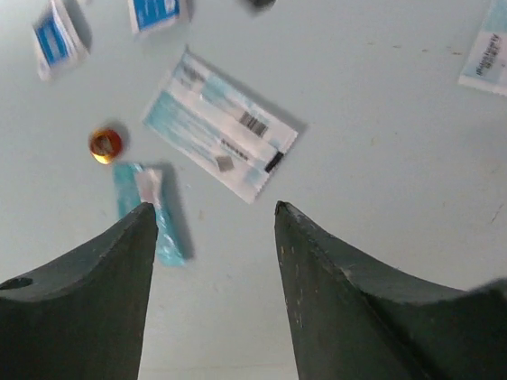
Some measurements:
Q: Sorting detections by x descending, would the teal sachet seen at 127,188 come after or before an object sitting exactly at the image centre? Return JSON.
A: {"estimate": "after"}
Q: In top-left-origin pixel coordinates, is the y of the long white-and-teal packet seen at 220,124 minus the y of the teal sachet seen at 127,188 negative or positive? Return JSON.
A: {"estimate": "negative"}
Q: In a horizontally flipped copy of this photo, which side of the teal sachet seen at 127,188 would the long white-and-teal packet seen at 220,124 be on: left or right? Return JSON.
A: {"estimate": "left"}
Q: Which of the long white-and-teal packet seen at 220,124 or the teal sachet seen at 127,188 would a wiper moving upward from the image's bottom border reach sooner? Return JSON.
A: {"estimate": "the teal sachet"}
